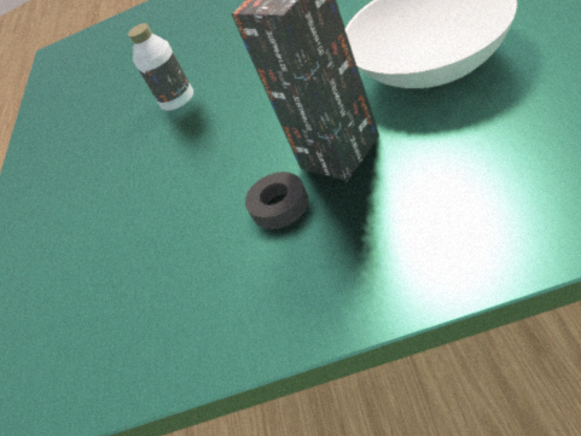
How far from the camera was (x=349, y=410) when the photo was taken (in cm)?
127.3

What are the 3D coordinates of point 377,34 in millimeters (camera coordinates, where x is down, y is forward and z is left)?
(-231, 781, -109)

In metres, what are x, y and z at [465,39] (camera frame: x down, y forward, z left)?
(-0.214, 0.753, -0.209)

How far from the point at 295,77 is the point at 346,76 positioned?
6.4cm

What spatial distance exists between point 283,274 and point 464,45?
1.193 feet

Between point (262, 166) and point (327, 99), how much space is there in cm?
15.3

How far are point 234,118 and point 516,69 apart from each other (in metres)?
0.340

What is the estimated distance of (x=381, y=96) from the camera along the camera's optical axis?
2.435 ft

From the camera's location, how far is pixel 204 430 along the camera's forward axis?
1.341 metres

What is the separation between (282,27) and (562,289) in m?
0.310

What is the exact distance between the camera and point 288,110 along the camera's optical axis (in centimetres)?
62.7

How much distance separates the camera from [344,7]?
0.909 metres

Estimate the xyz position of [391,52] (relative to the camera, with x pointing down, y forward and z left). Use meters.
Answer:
(-0.207, 0.779, -0.126)

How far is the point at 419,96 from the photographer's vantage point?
2.359 feet

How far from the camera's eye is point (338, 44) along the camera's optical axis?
59.5 cm

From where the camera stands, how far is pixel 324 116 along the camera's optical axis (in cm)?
60.4

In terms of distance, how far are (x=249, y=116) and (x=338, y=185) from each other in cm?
19.9

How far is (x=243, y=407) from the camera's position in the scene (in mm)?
557
